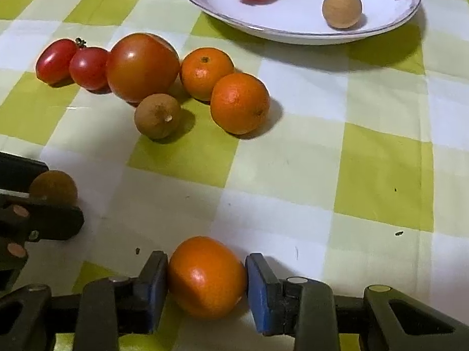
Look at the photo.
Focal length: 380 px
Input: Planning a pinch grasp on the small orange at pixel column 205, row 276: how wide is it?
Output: 2.9cm
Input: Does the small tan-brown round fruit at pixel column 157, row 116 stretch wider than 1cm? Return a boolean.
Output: True
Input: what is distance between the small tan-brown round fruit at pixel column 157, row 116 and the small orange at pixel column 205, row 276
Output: 10.0cm
